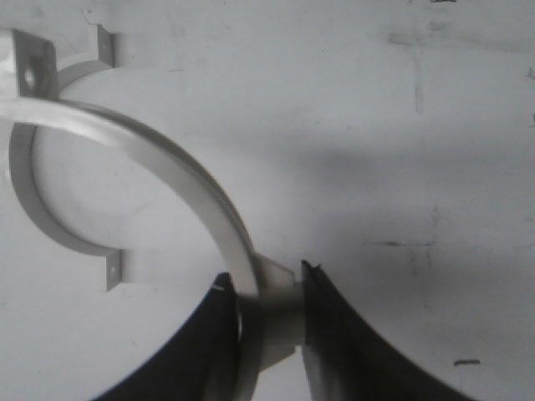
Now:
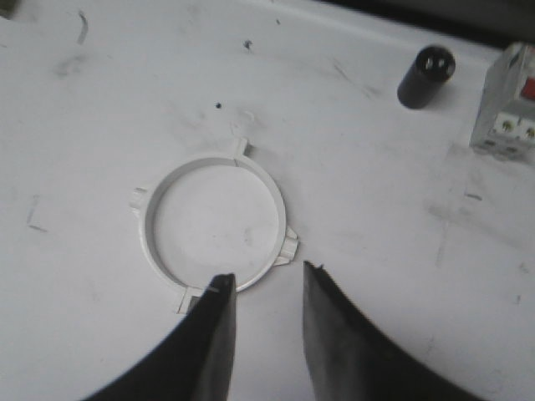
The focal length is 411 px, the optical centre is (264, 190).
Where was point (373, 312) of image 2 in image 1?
[349, 200]
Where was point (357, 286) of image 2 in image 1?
[321, 176]
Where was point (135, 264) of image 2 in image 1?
[32, 243]
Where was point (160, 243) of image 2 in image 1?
[51, 207]
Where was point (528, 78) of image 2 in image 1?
out of view
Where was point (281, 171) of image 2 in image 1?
[173, 56]
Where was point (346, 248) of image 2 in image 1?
[293, 131]
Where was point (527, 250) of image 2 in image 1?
[531, 50]
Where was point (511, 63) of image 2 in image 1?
out of view
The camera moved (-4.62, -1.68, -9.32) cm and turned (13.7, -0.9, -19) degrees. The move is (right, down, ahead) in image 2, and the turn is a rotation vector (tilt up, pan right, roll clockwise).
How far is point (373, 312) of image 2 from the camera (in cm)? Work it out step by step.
Match in image 1: (349, 200)
Lens distortion: small
With the camera's turn undone = (349, 200) rotated by (-13.7, 0.9, 19) degrees = (335, 329)
Shift in x = 335 - 373 = -38 px
Pixels from centre = 335 - 264 = 71 px
Depth = (focal length * move right - pixels from centre * move ahead) / shift = (411 * (-4.62) - 71 * (-9.32)) / (-38) = (-1898.82 - (-661.72)) / (-38) = -1237.1 / (-38) = 32.6 cm
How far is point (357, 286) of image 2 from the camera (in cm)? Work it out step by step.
Match in image 1: (321, 176)
Lens distortion: small
With the camera's turn undone = (321, 176) rotated by (-13.7, 0.9, 19) degrees = (314, 295)
Shift in x = 314 - 357 = -43 px
Pixels from centre = 314 - 264 = 50 px
Depth = (focal length * move right - pixels from centre * move ahead) / shift = (411 * (-4.62) - 50 * (-9.32)) / (-43) = (-1898.82 - (-466)) / (-43) = -1432.82 / (-43) = 33.3 cm
